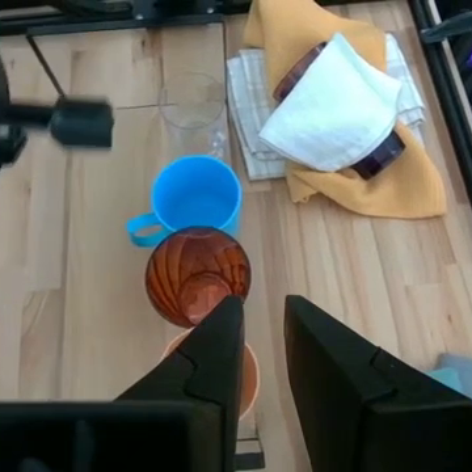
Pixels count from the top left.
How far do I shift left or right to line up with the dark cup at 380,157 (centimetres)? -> My estimate is 16.9 centimetres to the right.
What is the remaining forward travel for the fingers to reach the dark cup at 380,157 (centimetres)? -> Looks like 40.9 centimetres.
